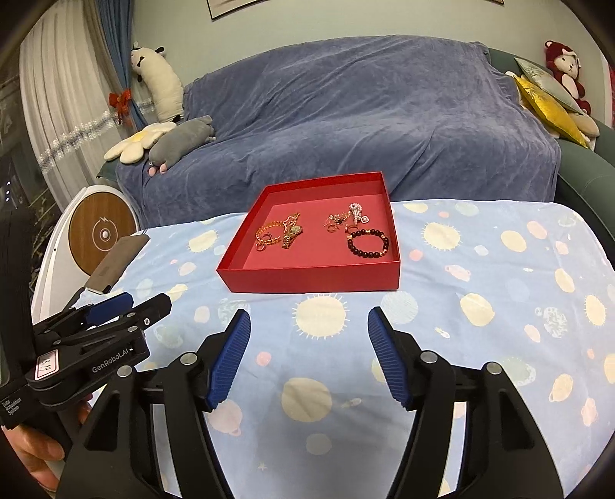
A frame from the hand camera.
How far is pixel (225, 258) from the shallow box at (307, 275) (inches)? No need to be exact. Close to 5 in.
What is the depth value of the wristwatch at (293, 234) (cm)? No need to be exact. It's 40 cm away.
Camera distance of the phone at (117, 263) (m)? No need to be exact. Roughly 0.46 m from the viewpoint.
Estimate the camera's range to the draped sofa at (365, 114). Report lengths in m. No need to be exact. 0.92 m, roughly.
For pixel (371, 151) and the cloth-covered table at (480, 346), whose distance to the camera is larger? The more distant is pixel (371, 151).
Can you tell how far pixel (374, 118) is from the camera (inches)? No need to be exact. 34 in or so.
